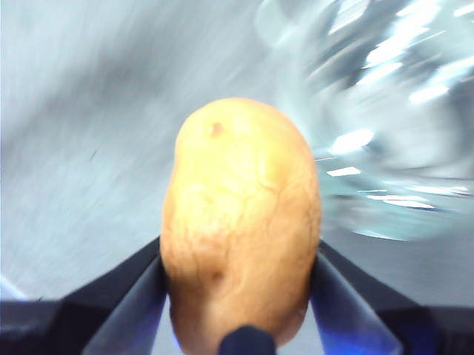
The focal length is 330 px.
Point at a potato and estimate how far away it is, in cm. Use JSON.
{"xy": [242, 211], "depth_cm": 8.6}
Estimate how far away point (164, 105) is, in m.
0.410
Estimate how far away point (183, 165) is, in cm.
9.8
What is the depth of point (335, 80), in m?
0.358
